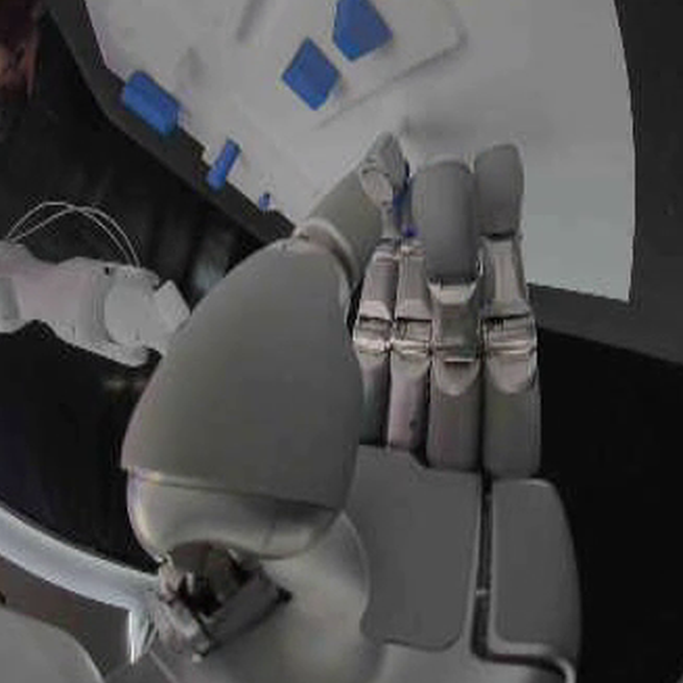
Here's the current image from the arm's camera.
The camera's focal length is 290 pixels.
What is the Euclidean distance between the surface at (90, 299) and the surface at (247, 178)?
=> Approx. 24.2 cm.
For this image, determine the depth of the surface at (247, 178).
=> Approx. 28.9 cm.
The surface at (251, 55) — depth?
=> Approx. 12.1 cm.
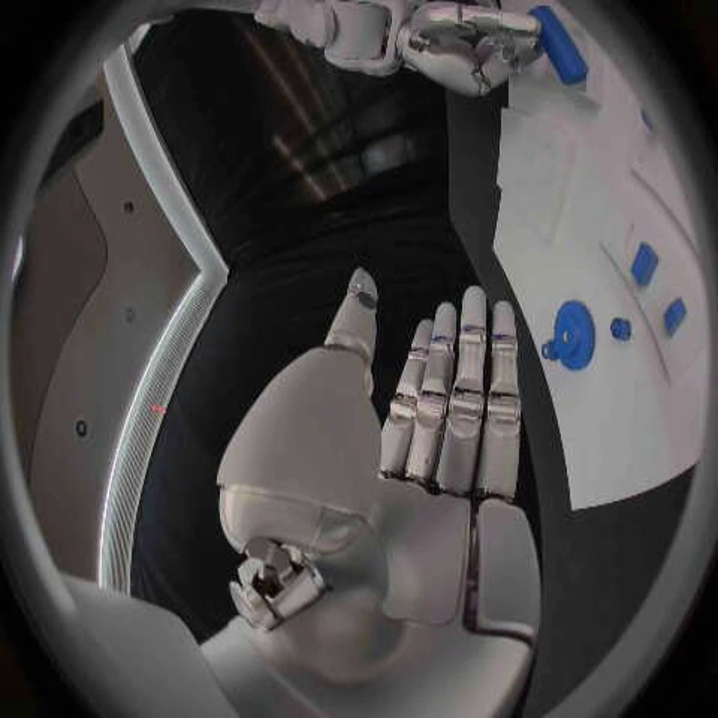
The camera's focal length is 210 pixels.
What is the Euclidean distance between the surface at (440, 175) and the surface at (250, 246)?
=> Approx. 137.7 cm.
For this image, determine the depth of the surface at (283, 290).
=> Approx. 107.4 cm.
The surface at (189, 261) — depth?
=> Approx. 118.2 cm.
